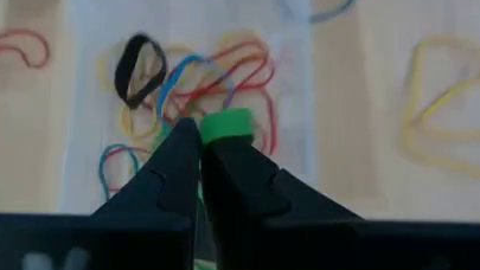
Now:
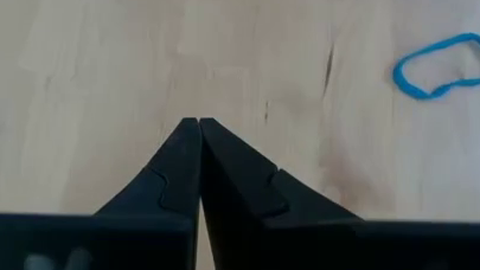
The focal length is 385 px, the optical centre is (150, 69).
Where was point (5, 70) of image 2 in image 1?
out of view
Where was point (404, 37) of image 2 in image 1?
out of view
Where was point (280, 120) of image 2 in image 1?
out of view
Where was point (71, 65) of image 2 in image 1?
out of view
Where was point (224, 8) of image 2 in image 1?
out of view
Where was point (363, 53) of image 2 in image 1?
out of view
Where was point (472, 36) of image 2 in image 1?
out of view
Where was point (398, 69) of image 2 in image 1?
out of view
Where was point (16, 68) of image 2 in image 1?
out of view
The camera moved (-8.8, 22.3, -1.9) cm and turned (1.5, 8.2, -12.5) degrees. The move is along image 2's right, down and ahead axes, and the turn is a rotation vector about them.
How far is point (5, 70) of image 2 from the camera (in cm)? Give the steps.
In image 1: out of view, so can't triangulate
Depth by eye ≈ 23.2 cm
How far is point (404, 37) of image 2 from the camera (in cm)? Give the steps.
In image 1: out of view, so can't triangulate
Depth by eye ≈ 25.5 cm
